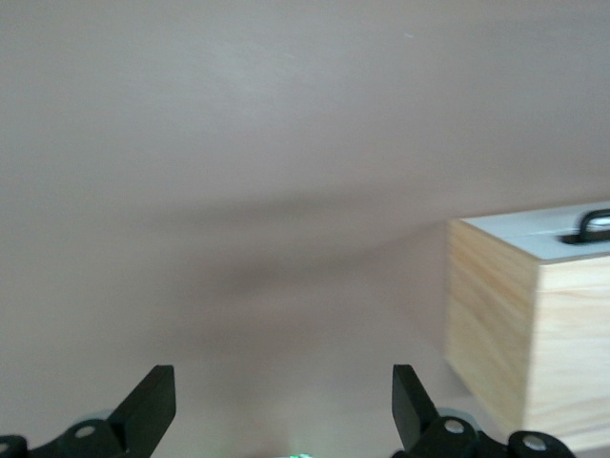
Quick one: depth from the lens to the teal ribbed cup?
I can't spot any teal ribbed cup.
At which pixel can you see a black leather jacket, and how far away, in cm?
I don't see the black leather jacket anywhere in the frame.
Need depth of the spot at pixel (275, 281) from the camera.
Depth: 57.5 cm.
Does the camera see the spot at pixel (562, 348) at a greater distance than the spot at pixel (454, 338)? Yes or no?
no
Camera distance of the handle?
The depth is 42.2 cm.
